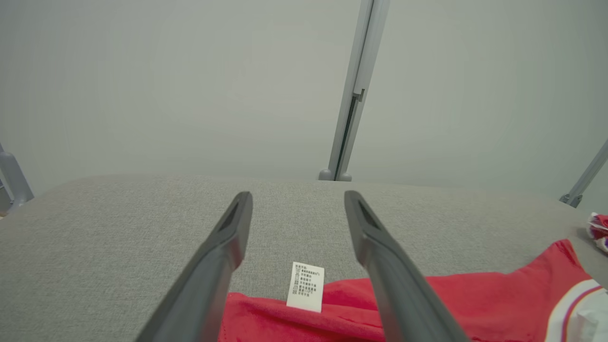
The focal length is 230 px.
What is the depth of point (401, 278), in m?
0.065
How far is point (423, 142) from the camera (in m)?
0.758
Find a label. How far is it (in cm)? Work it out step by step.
Location: (305, 287)
Edges: (289, 284), (323, 289)
Apparent size = √((323 − 289)² + (289 − 284)²) = 34 px
True size ≈ 2.6 cm
Depth = focal length × true size ÷ apparent size = 230 × 2.6 ÷ 34 = 17.6 cm
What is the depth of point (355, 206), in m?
0.093
